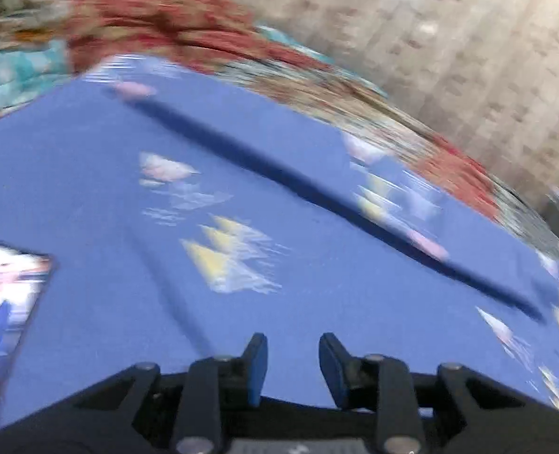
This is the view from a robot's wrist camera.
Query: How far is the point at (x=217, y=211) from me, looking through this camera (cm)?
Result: 44.0 centimeters
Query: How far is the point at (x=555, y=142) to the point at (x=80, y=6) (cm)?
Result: 173.4 centimeters
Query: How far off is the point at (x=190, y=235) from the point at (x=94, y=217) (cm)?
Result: 10.7 centimeters
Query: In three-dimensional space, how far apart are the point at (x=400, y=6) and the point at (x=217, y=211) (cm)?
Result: 115.3 centimeters
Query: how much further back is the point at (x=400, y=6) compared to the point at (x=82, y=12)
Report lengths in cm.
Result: 50.7 centimeters
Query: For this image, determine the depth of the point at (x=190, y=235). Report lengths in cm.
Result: 37.5 centimeters
